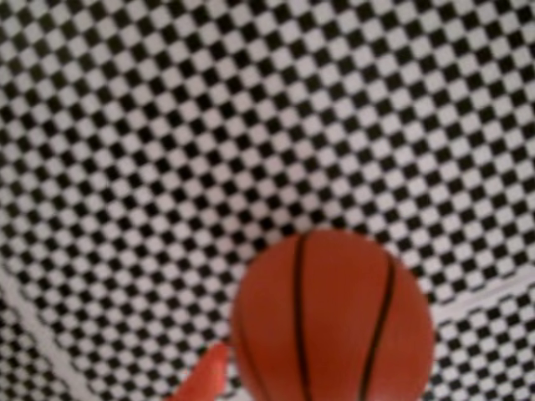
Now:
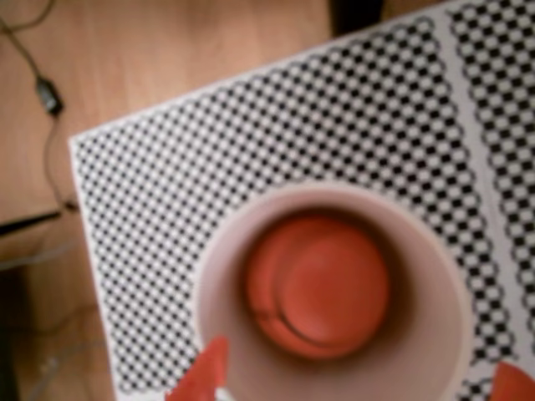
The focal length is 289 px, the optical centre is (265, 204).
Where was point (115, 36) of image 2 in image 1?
out of view
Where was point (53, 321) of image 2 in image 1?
out of view
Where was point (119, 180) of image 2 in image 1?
out of view
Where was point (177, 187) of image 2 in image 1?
out of view
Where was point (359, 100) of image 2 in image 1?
out of view
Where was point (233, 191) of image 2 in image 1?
out of view
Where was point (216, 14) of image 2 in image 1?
out of view
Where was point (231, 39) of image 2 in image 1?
out of view
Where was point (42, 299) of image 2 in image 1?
out of view
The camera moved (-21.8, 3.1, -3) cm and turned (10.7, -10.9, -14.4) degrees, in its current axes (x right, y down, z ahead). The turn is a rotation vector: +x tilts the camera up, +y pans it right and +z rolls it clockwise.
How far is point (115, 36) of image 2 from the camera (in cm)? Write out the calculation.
Match in image 1: out of view, so can't triangulate
Depth by eye ≈ 77.9 cm
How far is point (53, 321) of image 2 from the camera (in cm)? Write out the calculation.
Match in image 1: out of view, so can't triangulate
Depth by eye ≈ 84.0 cm
